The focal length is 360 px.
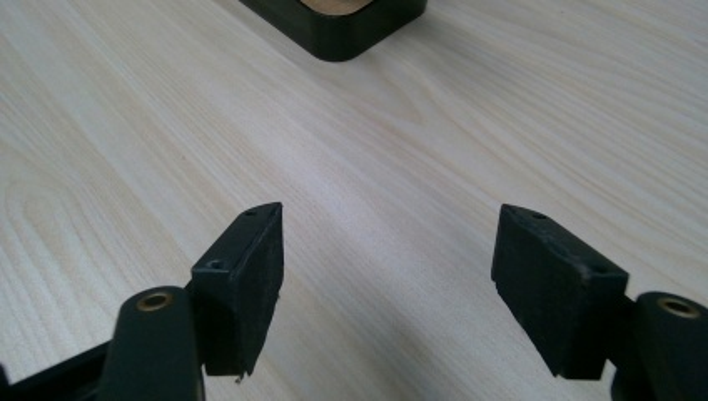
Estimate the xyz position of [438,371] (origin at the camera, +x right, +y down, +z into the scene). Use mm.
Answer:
(32, 64, 135)

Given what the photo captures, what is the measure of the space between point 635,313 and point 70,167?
0.714 ft

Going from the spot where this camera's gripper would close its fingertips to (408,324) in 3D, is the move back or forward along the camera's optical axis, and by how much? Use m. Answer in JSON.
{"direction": "forward", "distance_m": 0.031}

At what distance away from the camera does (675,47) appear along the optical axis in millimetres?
234

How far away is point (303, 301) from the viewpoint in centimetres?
14.6

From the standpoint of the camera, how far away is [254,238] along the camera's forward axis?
80 mm

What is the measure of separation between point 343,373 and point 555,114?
0.176m

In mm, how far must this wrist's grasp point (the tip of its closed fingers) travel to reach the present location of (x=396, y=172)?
70

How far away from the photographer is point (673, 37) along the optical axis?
24.0cm

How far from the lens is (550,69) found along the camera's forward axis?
0.221 m

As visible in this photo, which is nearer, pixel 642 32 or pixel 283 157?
pixel 283 157

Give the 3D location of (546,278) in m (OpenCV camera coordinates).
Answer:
(0.040, 0.016, 0.075)

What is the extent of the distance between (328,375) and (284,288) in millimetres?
37

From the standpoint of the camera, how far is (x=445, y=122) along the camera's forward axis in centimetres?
19.5

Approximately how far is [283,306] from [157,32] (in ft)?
0.621

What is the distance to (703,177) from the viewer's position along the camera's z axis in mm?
182

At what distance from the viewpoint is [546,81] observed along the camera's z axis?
0.216m

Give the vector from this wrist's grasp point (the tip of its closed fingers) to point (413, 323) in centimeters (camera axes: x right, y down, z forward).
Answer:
(1.5, 4.2, 3.1)

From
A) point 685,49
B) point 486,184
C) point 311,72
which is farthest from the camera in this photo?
point 685,49

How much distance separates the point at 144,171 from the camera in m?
0.173

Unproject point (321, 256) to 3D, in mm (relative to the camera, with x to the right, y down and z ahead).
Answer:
(-14, 24, 156)

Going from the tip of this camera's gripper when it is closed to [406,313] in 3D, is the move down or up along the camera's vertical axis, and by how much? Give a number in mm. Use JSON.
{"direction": "down", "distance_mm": 39}

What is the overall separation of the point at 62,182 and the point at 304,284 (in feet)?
0.411

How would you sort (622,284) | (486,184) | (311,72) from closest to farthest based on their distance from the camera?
(622,284)
(486,184)
(311,72)

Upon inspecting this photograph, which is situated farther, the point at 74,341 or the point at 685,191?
the point at 685,191

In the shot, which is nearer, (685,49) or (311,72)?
(311,72)

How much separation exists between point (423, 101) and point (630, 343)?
16.3 cm
